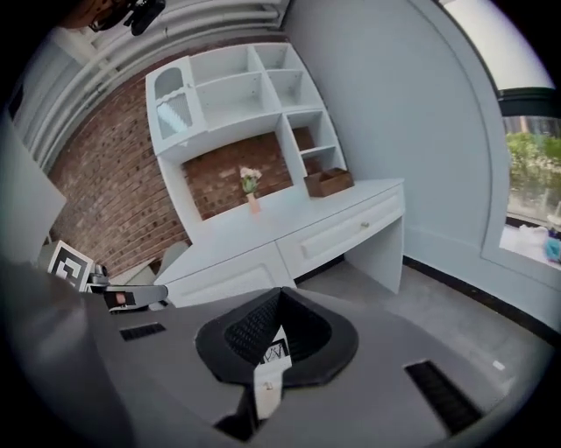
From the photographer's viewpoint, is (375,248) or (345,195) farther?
(375,248)

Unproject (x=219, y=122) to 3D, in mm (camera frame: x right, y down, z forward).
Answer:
(-437, -708, 752)

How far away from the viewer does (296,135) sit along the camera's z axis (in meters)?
0.900

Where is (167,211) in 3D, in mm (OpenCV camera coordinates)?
(-858, -83, 818)

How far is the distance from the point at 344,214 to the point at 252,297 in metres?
0.389

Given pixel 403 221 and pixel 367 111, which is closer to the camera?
pixel 403 221

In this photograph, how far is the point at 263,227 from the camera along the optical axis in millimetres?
493

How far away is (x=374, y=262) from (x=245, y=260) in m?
0.914

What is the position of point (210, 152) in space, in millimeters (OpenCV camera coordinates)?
(-512, -504, 827)

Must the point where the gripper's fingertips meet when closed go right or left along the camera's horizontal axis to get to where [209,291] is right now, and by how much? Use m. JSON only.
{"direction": "left", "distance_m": 0.208}

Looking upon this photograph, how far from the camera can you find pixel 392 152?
0.622 m

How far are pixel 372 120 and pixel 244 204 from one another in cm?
103.7

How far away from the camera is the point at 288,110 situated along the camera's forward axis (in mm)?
621

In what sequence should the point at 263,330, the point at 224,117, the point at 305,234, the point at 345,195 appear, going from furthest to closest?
the point at 224,117 → the point at 345,195 → the point at 305,234 → the point at 263,330

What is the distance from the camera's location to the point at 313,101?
689 mm

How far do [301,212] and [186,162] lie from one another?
0.909 meters

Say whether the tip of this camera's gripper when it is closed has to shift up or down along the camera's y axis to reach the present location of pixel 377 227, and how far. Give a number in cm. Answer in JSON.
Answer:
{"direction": "up", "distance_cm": 3.4}

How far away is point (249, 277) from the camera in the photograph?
35.9cm

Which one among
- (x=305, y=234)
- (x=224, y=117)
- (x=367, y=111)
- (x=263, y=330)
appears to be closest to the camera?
(x=263, y=330)

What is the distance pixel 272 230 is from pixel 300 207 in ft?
0.683

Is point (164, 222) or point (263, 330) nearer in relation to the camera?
point (263, 330)

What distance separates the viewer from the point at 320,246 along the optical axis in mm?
398

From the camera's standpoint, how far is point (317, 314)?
6.4 centimetres

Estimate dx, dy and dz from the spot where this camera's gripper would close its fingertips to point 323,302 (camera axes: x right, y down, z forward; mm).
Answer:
(34, 0, -29)

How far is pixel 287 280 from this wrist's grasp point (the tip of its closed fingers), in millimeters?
311

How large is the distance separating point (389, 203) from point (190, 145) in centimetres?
101.2

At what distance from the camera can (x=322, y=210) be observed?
0.444 meters
